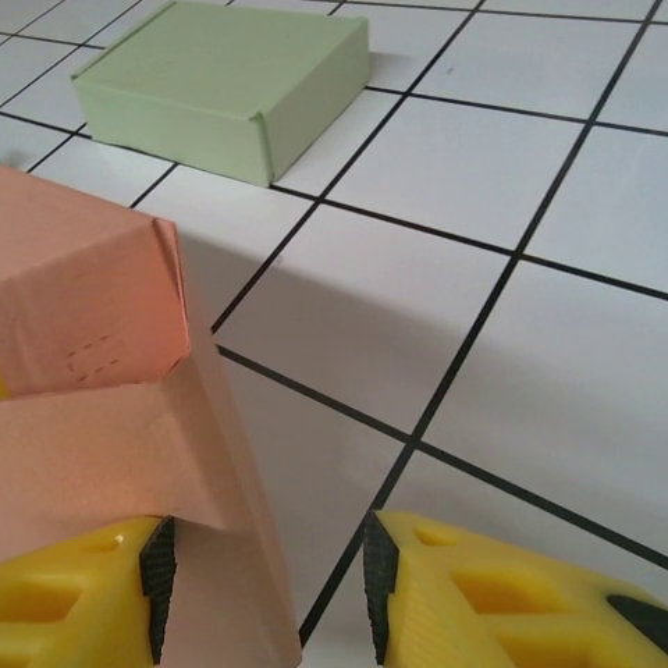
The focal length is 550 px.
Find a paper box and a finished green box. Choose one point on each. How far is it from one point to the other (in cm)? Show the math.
Paper box: pixel (118, 425), depth ≈ 7.5 cm
Finished green box: pixel (217, 89), depth ≈ 29.4 cm
Gap in the image plane ≈ 14.6 cm
Depth gap = 29.4 − 7.5 = 21.9 cm
Total distance = √(gap in the image plane² + depth gap²) = √(14.6² + 21.9²) = 26.3 cm
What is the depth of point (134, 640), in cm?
6.9
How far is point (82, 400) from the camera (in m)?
0.073
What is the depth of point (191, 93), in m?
0.297
